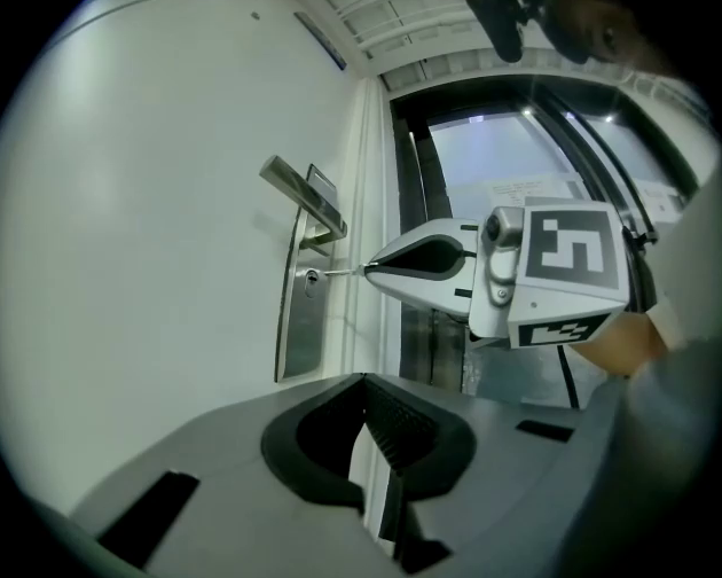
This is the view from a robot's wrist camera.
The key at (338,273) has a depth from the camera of 25 cm.
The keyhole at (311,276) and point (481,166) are 83 cm apart.
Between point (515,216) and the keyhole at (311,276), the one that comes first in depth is point (515,216).
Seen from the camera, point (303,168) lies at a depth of 23 cm.
